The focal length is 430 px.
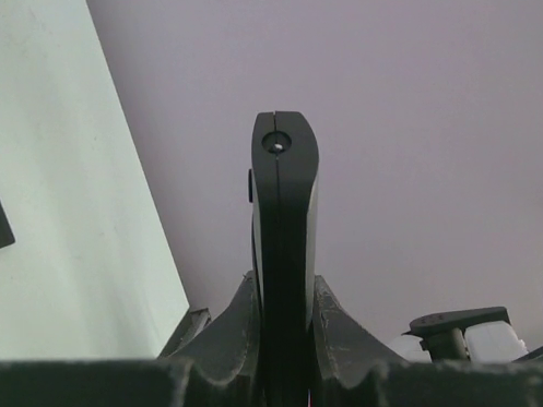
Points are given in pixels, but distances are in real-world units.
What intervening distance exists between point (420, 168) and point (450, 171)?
2.10 inches

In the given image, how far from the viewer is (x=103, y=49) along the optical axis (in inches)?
28.41

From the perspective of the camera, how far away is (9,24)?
0.447m

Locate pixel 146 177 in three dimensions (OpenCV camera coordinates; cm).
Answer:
(-21.3, -4.5, 74.7)

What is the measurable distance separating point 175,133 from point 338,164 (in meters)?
0.282

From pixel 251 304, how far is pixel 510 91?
735 mm

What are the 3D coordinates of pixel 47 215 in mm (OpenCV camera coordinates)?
(-212, 12, 414)

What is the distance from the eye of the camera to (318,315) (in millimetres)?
105

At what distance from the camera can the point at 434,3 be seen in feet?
2.219

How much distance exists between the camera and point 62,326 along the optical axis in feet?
1.264

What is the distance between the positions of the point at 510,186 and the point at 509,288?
0.624 feet

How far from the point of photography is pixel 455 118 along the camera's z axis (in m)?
0.701

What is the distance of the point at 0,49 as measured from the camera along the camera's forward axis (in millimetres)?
419

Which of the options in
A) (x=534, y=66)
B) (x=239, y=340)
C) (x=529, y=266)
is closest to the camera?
(x=239, y=340)

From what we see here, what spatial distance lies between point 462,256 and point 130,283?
55.7 cm

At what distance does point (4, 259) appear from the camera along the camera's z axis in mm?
342

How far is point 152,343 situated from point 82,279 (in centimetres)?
15.8

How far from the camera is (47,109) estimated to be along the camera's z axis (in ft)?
1.545

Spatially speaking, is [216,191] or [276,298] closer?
[276,298]

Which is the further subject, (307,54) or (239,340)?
(307,54)

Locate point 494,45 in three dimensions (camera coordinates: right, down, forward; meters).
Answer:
(0.363, -0.258, 0.679)

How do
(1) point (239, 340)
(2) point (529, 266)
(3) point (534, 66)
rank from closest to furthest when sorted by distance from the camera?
(1) point (239, 340) < (3) point (534, 66) < (2) point (529, 266)
